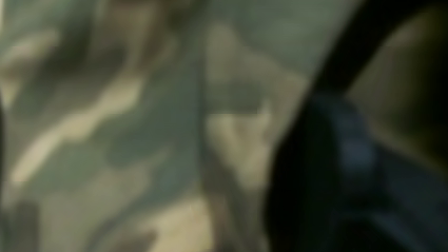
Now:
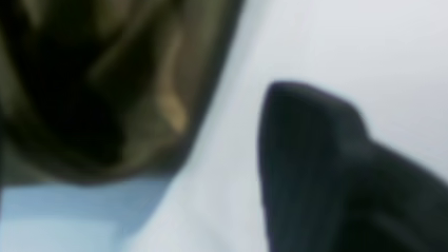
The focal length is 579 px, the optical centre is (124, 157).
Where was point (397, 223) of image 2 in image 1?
on the gripper
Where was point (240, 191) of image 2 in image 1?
out of view
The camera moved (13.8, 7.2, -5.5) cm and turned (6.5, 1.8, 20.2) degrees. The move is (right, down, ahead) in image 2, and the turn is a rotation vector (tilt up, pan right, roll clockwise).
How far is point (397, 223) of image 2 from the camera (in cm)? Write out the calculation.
Match in image 1: it moves with the camera, so can't triangulate
Depth ≈ 7.3 cm
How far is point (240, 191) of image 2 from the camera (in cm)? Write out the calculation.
Match in image 1: out of view, so can't triangulate
Depth ≈ 13.2 cm
